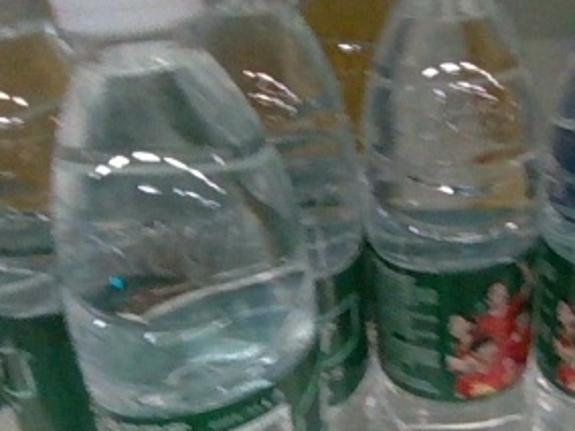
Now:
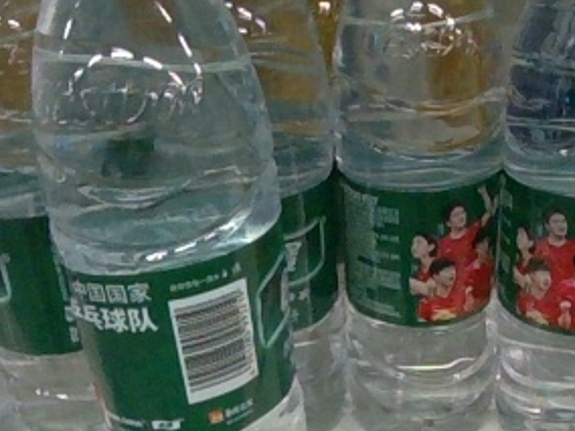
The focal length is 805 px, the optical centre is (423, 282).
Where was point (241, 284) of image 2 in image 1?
[284, 411]
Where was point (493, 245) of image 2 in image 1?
[531, 315]
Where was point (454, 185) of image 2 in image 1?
[493, 262]
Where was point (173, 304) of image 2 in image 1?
out of view
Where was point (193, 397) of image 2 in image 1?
out of view
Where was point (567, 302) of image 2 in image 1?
out of view
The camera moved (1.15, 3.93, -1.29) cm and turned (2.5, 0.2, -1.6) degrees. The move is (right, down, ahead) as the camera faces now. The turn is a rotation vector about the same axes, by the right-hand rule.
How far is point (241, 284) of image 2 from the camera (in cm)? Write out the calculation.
Same point in image 1: (284, 411)
Lens distortion: small
With the camera's turn undone = (284, 411) rotated by (-2.5, -0.2, 1.6) degrees = (276, 443)
Parallax in y = 443 - 284 = 159 px
Pixels from centre = 443 - 282 = 161 px
Depth = (focal length · move down - pixels from centre · move ahead) / parallax = (805 · 3.93 - 161 · (-1.29)) / 159 = (3163.65 - (-207.69)) / 159 = 3371.34 / 159 = 21.2 cm
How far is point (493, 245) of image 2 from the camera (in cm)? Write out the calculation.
Same point in image 1: (531, 315)
Lens distortion: small
With the camera's turn undone = (531, 315) rotated by (-2.5, -0.2, 1.6) degrees = (527, 353)
Parallax in y = 353 - 245 = 108 px
Pixels from centre = 353 - 282 = 71 px
Depth = (focal length · move down - pixels from centre · move ahead) / parallax = (805 · 3.93 - 71 · (-1.29)) / 108 = (3163.65 - (-91.59)) / 108 = 3255.24 / 108 = 30.1 cm
